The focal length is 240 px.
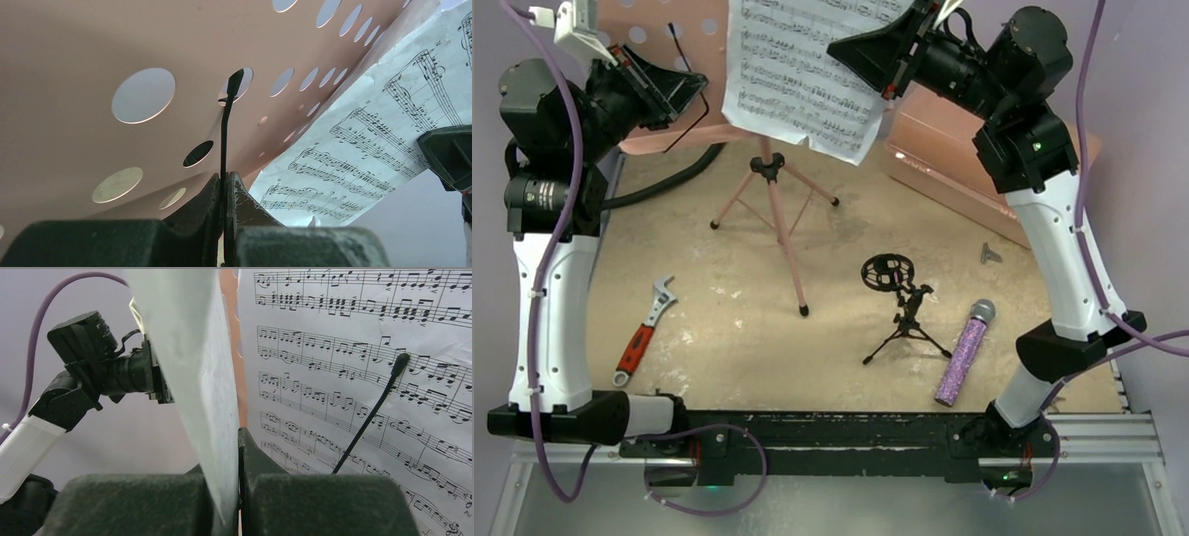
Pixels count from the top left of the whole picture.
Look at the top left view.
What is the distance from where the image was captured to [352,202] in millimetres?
251

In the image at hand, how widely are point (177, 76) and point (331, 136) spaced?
0.12m

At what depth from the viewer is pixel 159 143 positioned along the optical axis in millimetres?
92

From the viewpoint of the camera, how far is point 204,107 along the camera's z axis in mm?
97

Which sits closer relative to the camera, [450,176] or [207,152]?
[207,152]

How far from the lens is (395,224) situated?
2.493 ft

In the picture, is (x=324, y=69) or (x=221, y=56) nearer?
(x=221, y=56)

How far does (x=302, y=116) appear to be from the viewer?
0.23 meters

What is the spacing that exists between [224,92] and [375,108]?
11.3cm

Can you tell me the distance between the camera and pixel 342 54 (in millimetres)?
179

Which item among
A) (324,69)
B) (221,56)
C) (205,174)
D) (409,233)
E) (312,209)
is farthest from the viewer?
(409,233)

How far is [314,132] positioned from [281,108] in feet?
0.09

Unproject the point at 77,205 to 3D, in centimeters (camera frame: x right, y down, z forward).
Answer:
(-5.8, 2.5, 8.4)

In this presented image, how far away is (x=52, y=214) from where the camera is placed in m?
0.08

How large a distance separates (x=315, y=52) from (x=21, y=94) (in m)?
0.14

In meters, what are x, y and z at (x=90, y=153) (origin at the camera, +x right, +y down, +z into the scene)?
(-0.044, 0.005, 0.070)

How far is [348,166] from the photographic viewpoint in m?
0.20
